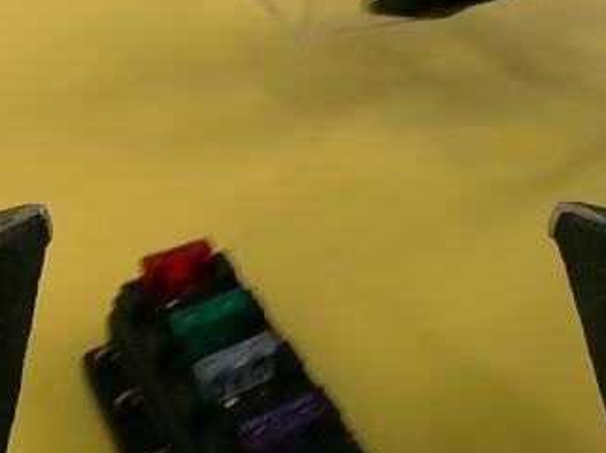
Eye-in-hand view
- Once the photo is flipped top to bottom, which side of the frame holds the green fuse seen at [206, 327], right or left?
Options: right | left
- left
- Turned upside down by a half turn, would the image show the green fuse seen at [206, 327] in its right half?
Options: yes | no
- yes
